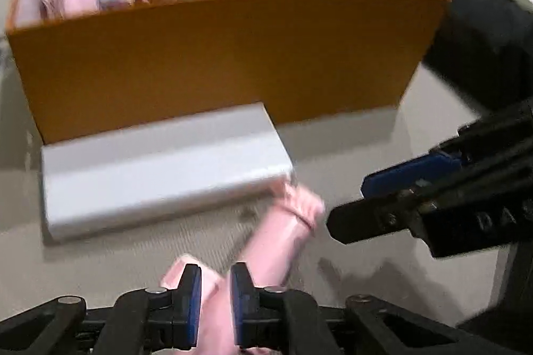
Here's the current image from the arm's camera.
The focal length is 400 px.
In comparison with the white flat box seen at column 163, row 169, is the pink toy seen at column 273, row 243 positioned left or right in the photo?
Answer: Right.
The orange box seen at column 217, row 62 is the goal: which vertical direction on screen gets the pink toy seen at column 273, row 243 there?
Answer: Up.
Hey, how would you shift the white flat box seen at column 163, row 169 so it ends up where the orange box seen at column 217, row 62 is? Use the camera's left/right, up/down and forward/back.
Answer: Right 3.2 cm, up 6.2 cm and back 0.9 cm.
